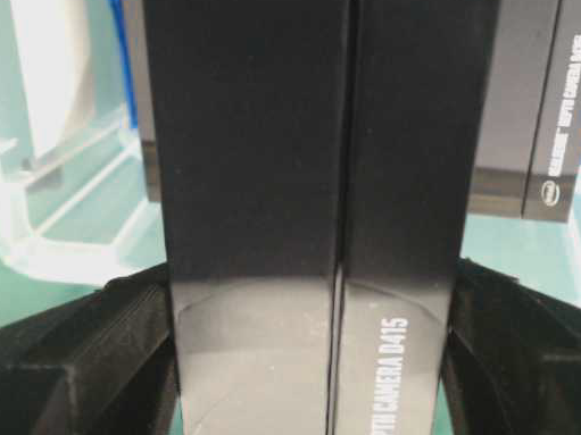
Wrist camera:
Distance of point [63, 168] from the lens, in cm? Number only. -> 37.0
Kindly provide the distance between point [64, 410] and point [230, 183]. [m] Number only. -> 0.047
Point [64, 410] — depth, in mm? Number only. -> 93
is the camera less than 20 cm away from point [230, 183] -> yes
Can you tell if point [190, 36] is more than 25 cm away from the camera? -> no
